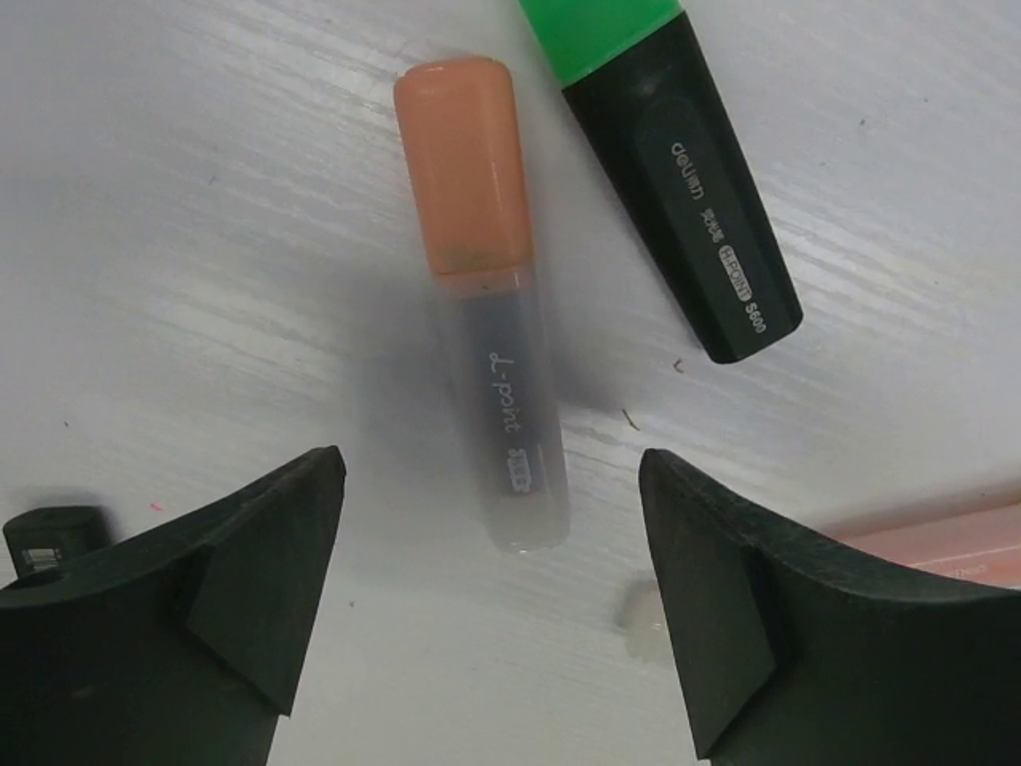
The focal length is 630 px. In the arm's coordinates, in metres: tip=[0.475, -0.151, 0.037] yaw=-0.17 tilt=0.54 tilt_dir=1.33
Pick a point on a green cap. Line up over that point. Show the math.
Green cap: pixel (583, 32)
Going straight down, the gripper lands at: (490, 454)
Offset right in the image ≈ 0.019 m
Offset up in the image ≈ 0.090 m
Image right, in the arm's axes = (cos(yaw), sin(yaw)) = (cos(-0.17), sin(-0.17)) = (0.986, -0.169)
Image up, in the arm's axes = (-sin(yaw), cos(yaw)) = (0.169, 0.986)
Move = offset right × image right + offset up × image up = 0.019 × (0.986, -0.169) + 0.090 × (0.169, 0.986) = (0.034, 0.086) m
New position = tip + move = (0.475, -0.151) + (0.034, 0.086) = (0.509, -0.065) m
Distance to move = √(0.034² + 0.086²) = 0.092 m
Lined up before the move (within 0.02 m)? 0.092 ≥ 0.02, so no
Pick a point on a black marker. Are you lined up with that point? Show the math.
Black marker: pixel (626, 56)
Going straight down, the gripper lands at: (490, 454)
Offset right in the image ≈ 0.027 m
Offset up in the image ≈ 0.086 m
Image right, in the arm's axes = (cos(yaw), sin(yaw)) = (cos(-0.17), sin(-0.17)) = (0.986, -0.169)
Image up, in the arm's axes = (-sin(yaw), cos(yaw)) = (0.169, 0.986)
Move = offset right × image right + offset up × image up = 0.027 × (0.986, -0.169) + 0.086 × (0.169, 0.986) = (0.041, 0.080) m
New position = tip + move = (0.475, -0.151) + (0.041, 0.080) = (0.516, -0.071) m
Distance to move = √(0.041² + 0.080²) = 0.090 m
Lined up (within 0.02 m)? 0.090 ≥ 0.02, so no
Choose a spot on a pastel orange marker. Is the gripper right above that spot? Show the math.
Pastel orange marker: pixel (455, 104)
Going straight down, the gripper lands at: (490, 454)
Offset right in the image ≈ -0.006 m
Offset up in the image ≈ 0.077 m
Image right, in the arm's axes = (cos(yaw), sin(yaw)) = (cos(-0.17), sin(-0.17)) = (0.986, -0.169)
Image up, in the arm's axes = (-sin(yaw), cos(yaw)) = (0.169, 0.986)
Move = offset right × image right + offset up × image up = -0.006 × (0.986, -0.169) + 0.077 × (0.169, 0.986) = (0.007, 0.077) m
New position = tip + move = (0.475, -0.151) + (0.007, 0.077) = (0.482, -0.074) m
Distance to move = √(0.007² + 0.077²) = 0.077 m
Lined up (within 0.02 m)? 0.077 ≥ 0.02, so no
